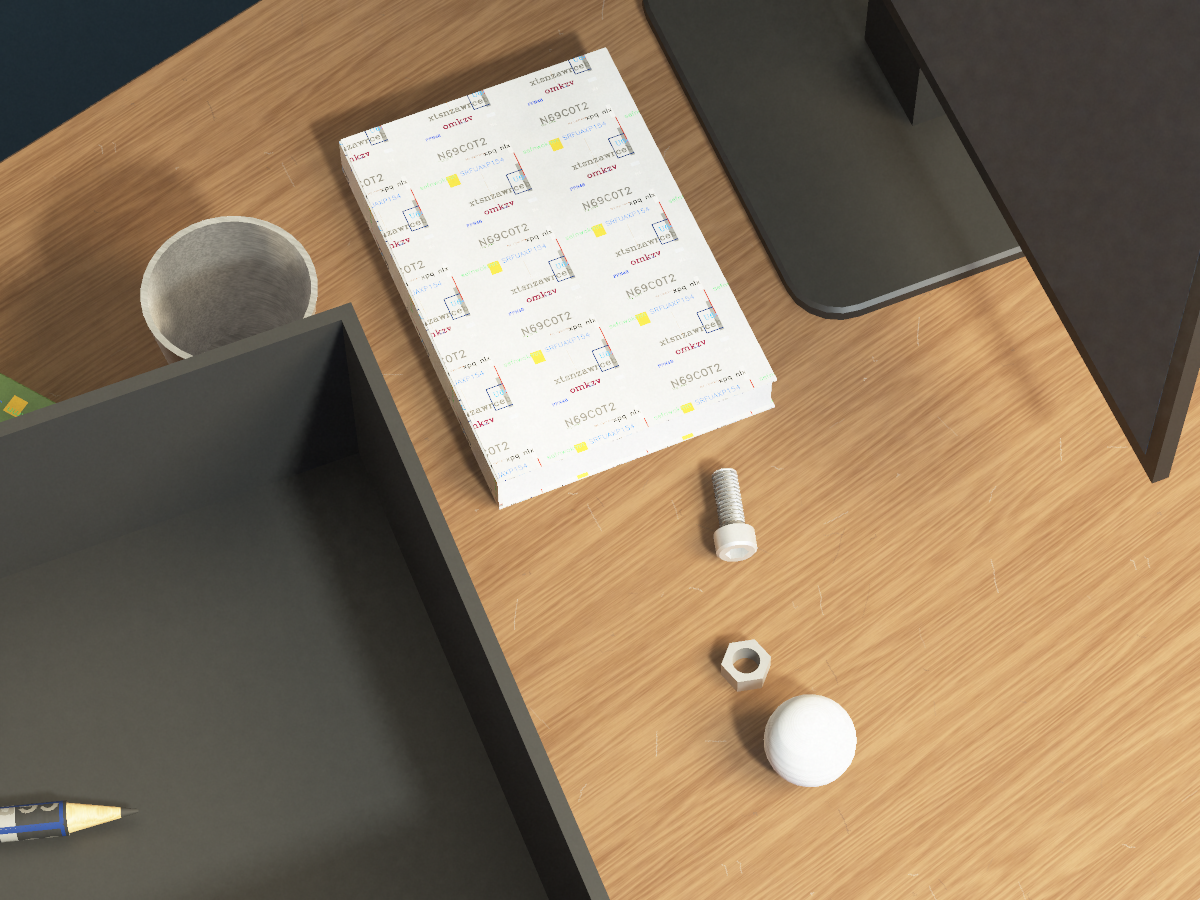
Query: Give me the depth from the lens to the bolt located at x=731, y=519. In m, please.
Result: The bolt located at x=731, y=519 sits about 1.58m away.
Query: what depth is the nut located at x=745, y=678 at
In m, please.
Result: The depth is 1.55m.
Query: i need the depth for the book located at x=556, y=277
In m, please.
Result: About 1.63m from the camera.
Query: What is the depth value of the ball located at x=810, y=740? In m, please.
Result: I'd estimate 1.51m.
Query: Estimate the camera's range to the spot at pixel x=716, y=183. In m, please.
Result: Approximately 1.69m.
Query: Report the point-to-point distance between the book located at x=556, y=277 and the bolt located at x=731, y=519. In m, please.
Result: About 0.14m.
